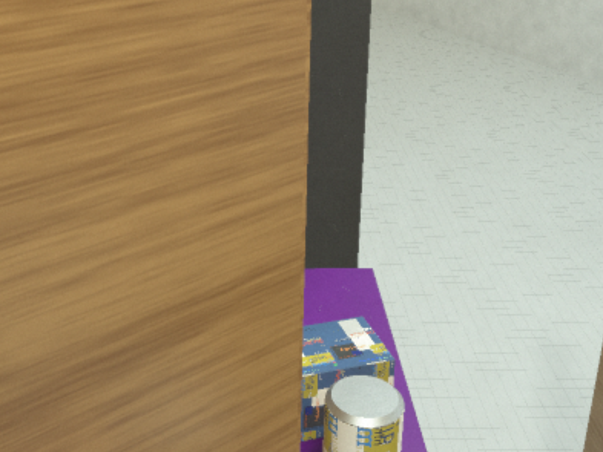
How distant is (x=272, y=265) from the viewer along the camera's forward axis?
1.537 feet

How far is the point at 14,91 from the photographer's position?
12.96 inches

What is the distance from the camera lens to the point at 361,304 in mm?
953

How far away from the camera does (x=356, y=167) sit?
1.152 meters

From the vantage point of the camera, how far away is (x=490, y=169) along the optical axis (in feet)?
9.407

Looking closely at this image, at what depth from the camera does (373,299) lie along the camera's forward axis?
0.962 meters

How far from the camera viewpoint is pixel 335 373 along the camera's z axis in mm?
733

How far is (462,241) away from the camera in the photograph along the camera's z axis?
2424 millimetres

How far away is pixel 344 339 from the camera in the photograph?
770 millimetres
